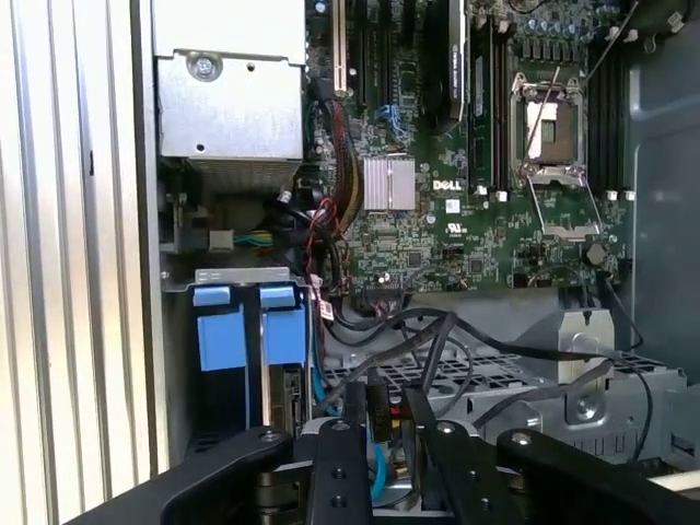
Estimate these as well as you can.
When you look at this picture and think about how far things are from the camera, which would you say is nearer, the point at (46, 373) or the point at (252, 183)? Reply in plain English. The point at (252, 183), by the look of it.
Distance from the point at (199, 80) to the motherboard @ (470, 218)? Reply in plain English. It's about 10.2 inches.
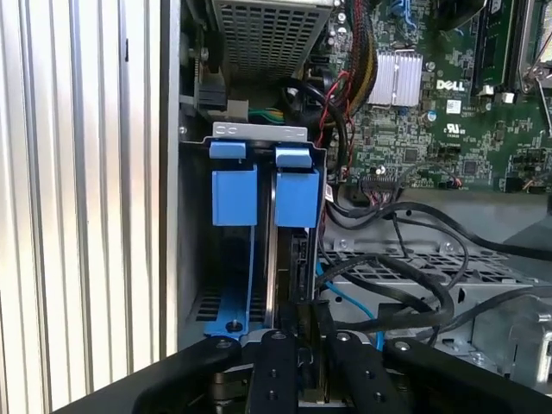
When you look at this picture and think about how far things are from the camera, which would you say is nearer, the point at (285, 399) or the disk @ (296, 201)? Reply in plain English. The point at (285, 399), by the look of it.
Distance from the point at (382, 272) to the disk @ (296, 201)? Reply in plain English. It's about 4.9 inches.
